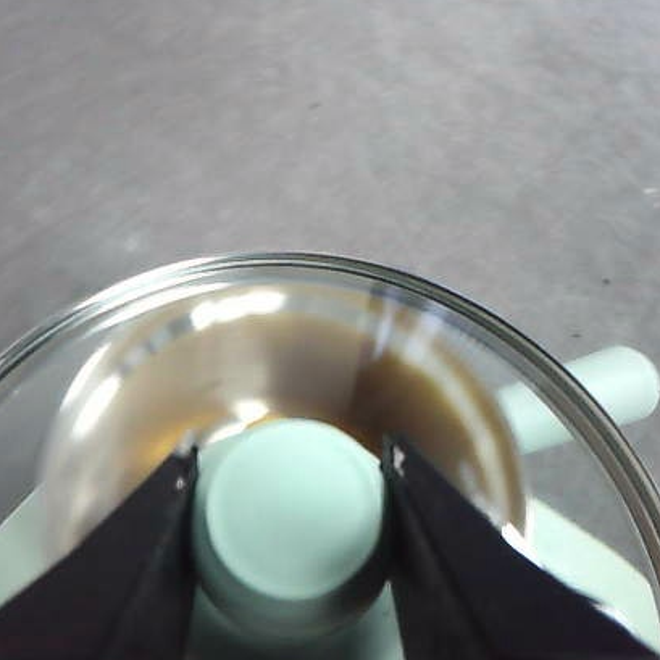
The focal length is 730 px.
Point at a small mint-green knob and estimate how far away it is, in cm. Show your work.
Location: (288, 504)
Endpoints: (288, 420), (288, 638)
Span in pixels = 638 − 420 = 218 px
Physical span ≈ 3.0 cm
Depth = focal length × physical span ÷ span in pixels = 730 × 3.0 ÷ 218 = 10.0 cm
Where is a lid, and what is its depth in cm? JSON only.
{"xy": [208, 350], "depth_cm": 17.3}
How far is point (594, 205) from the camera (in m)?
0.526
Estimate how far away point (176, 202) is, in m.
0.485
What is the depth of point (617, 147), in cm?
56.6
